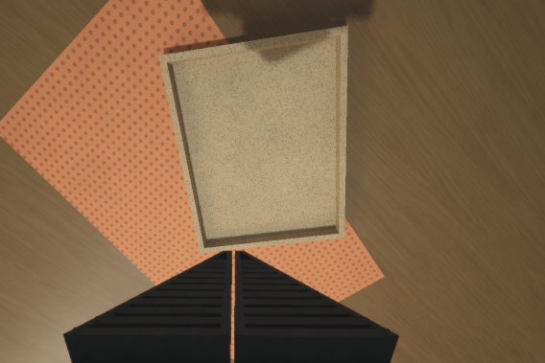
Need the vertical delta between the gripper's pointing axis and the surface at x=121, y=293 in gripper coordinates.
[1] 179 mm up
[2] 179 mm down
-> [2] 179 mm down
what correction lines the end effector up with the tray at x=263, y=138? horizontal and vertical
[1] 31 mm to the left, 31 mm down
[2] 31 mm to the right, 31 mm down
[3] 31 mm to the right, 31 mm up
[4] 31 mm to the left, 31 mm up
-> [3] 31 mm to the right, 31 mm up
Determine whether the surface at x=407, y=63 is positioned to the right of the gripper in the frame.
[1] Yes
[2] No
-> [1] Yes
Sideways move to line up with the surface at x=121, y=293, please.
[1] 159 mm to the right
[2] 159 mm to the left
-> [2] 159 mm to the left
Please report the left/right offset of the surface at x=350, y=232 from the gripper.
[1] 144 mm to the right
[2] 144 mm to the left
-> [1] 144 mm to the right
